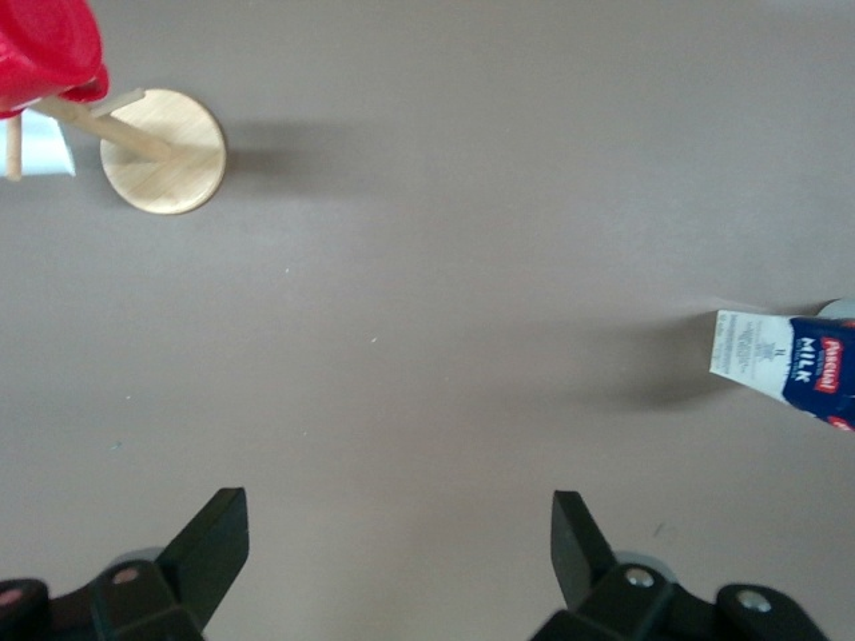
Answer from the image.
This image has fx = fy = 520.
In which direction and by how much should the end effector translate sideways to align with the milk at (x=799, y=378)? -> 33.4 centimetres right.
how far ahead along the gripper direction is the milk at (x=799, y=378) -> Roughly 28.9 centimetres.
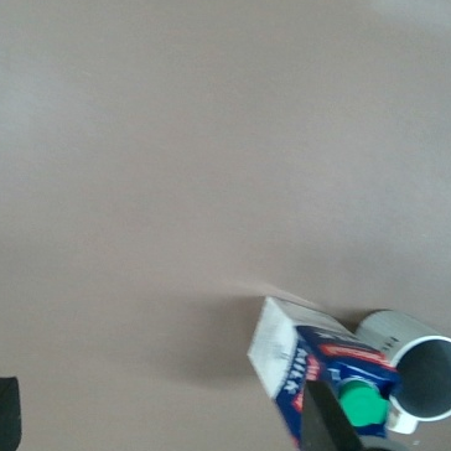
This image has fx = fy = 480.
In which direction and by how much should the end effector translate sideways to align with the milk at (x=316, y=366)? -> 10.6 centimetres right.
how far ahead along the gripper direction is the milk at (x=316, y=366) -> Roughly 19.8 centimetres.
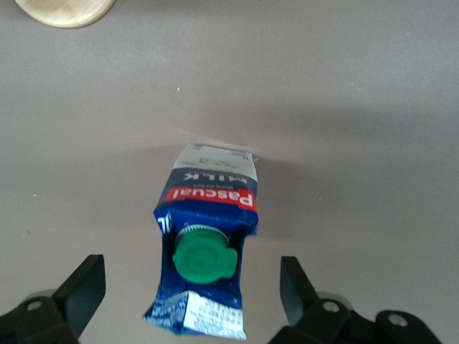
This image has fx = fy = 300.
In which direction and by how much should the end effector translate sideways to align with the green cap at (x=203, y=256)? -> 0.6 centimetres right.
